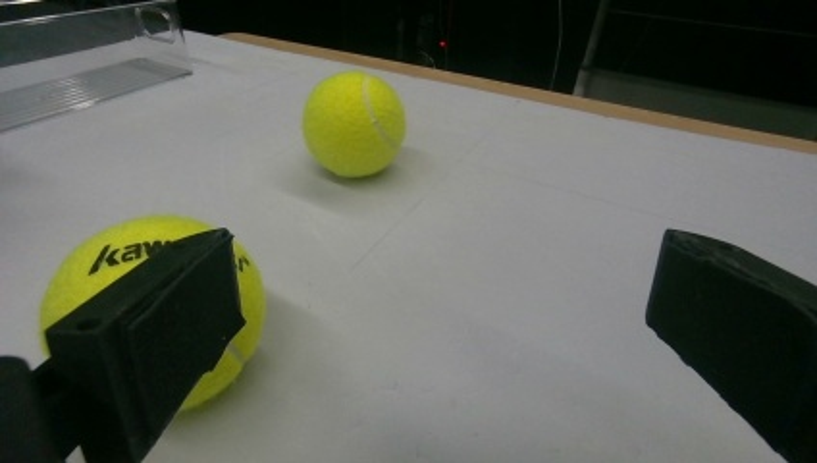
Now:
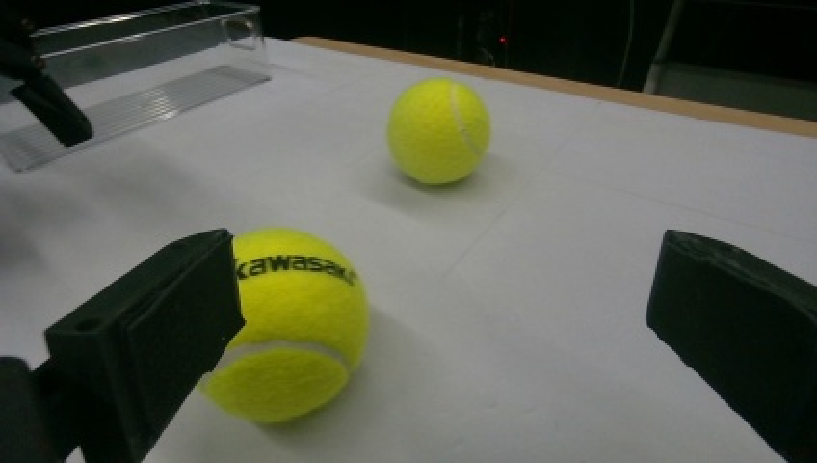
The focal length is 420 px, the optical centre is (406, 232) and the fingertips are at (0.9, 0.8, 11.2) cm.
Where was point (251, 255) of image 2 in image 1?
[126, 241]
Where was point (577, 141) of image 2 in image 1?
[494, 136]
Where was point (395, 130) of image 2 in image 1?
[309, 122]
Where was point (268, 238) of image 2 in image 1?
[148, 223]
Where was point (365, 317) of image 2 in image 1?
[258, 304]
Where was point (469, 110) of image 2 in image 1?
[381, 103]
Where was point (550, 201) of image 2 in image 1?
[464, 192]
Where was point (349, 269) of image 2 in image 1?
[240, 255]
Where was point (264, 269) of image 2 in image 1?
[139, 255]
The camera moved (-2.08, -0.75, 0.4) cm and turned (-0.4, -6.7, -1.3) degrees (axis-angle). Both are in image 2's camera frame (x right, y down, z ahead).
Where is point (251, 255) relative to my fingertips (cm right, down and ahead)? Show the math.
In image 1: (126, 241)
Lens distortion: small
With the camera's turn undone = (126, 241) rotated by (0.4, 6.7, 1.3) degrees = (192, 232)
Disparity in x = 192 - 251 = -59 px
Pixels from centre = 192 - 406 = -214 px
Depth = (focal length × move right - pixels from centre × move ahead) / disparity = (420 × (-2.08) - (-214) × 0.4) / (-59) = (-873.6 - (-85.6)) / (-59) = -788 / (-59) = 13.4 cm
Right of the camera = (x - centre x) × depth / focal length = (251 - 406) × 13.4 / 420 = -4.9 cm
Down from the camera = (y - centre y) × depth / focal length = (255 - 232) × 13.4 / 420 = 0.7 cm
Offset = (right, down, depth) - fingertips = (-4.9, 0.7, 13.4) - (0.9, 0.8, 11.2) = (-5.8, -0.1, 2.2) cm
Between the fingers? no
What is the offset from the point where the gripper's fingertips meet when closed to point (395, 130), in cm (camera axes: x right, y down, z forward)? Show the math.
In image 1: (309, 122)
Lens distortion: small
With the camera's turn undone = (309, 122) rotated by (0.4, 6.7, 1.3) degrees = (362, 119)
Disparity in x = 362 - 395 = -33 px
Pixels from centre = 362 - 406 = -44 px
Depth = (focal length × move right - pixels from centre × move ahead) / disparity = (420 × (-2.08) - (-44) × 0.4) / (-33) = (-873.6 - (-17.6)) / (-33) = -856 / (-33) = 25.9 cm
Right of the camera = (x - centre x) × depth / focal length = (395 - 406) × 25.9 / 420 = -0.7 cm
Down from the camera = (y - centre y) × depth / focal length = (130 - 232) × 25.9 / 420 = -6.3 cm
Offset = (right, down, depth) - fingertips = (-0.7, -6.3, 25.9) - (0.9, 0.8, 11.2) = (-1.6, -7.1, 14.7) cm
Between the fingers? no
